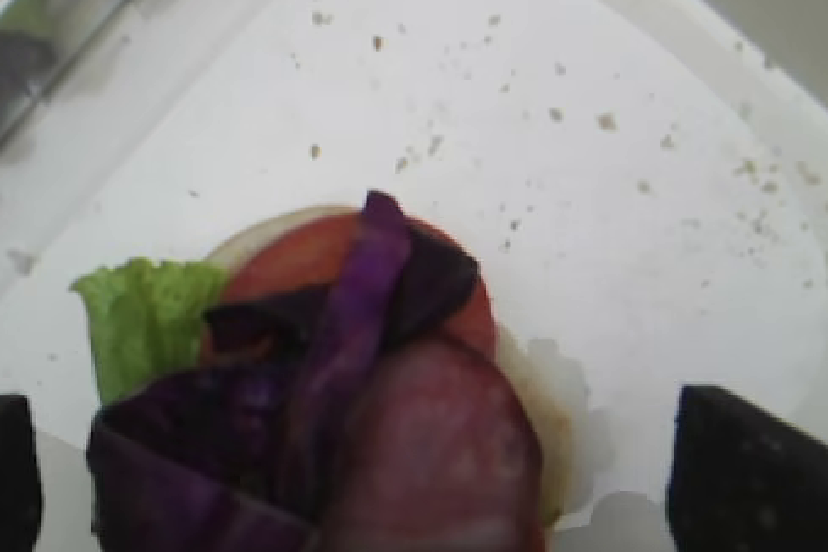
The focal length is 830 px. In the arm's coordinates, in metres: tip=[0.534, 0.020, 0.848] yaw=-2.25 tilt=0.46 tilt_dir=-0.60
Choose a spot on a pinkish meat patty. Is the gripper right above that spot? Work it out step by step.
Pinkish meat patty: pixel (425, 525)
Spot straight below the gripper: (361, 428)
Offset right in the image: about 0.011 m
Offset up in the image: about -0.015 m
Image right, in the arm's axes = (cos(yaw), sin(yaw)) = (cos(-2.25), sin(-2.25)) = (-0.628, -0.778)
Image up, in the arm's axes = (-sin(yaw), cos(yaw)) = (0.778, -0.628)
Move = offset right * image right + offset up * image up = 0.011 * (-0.628, -0.778) + (-0.015) * (0.778, -0.628) = (-0.019, 0.001) m
New position = tip + move = (0.534, 0.020) + (-0.019, 0.001) = (0.515, 0.021) m
Length of the move = sqrt((-0.019)^2 + 0.001^2) = 0.019 m
Lined up (within 0.02 m)? 0.019 < 0.02, so yes
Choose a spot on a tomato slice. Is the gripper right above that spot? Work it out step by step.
Tomato slice: pixel (459, 322)
Spot straight below the gripper: (361, 428)
Offset right in the image: about 0.018 m
Offset up in the image: about 0.019 m
Image right, in the arm's axes = (cos(yaw), sin(yaw)) = (cos(-2.25), sin(-2.25)) = (-0.628, -0.778)
Image up, in the arm's axes = (-sin(yaw), cos(yaw)) = (0.778, -0.628)
Move = offset right * image right + offset up * image up = 0.018 * (-0.628, -0.778) + 0.019 * (0.778, -0.628) = (0.003, -0.026) m
New position = tip + move = (0.534, 0.020) + (0.003, -0.026) = (0.537, -0.006) m
Length of the move = sqrt(0.003^2 + (-0.026)^2) = 0.026 m
Lined up (within 0.02 m)? 0.026 >= 0.02, so no
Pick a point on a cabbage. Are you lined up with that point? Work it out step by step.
Cabbage: pixel (266, 432)
Spot straight below the gripper: (361, 428)
Offset right in the image: about -0.015 m
Offset up in the image: about 0.001 m
Image right, in the arm's axes = (cos(yaw), sin(yaw)) = (cos(-2.25), sin(-2.25)) = (-0.628, -0.778)
Image up, in the arm's axes = (-sin(yaw), cos(yaw)) = (0.778, -0.628)
Move = offset right * image right + offset up * image up = -0.015 * (-0.628, -0.778) + 0.001 * (0.778, -0.628) = (0.010, 0.011) m
New position = tip + move = (0.534, 0.020) + (0.010, 0.011) = (0.544, 0.031) m
Length of the move = sqrt(0.010^2 + 0.011^2) = 0.015 m
Lined up (within 0.02 m)? 0.015 < 0.02, so yes
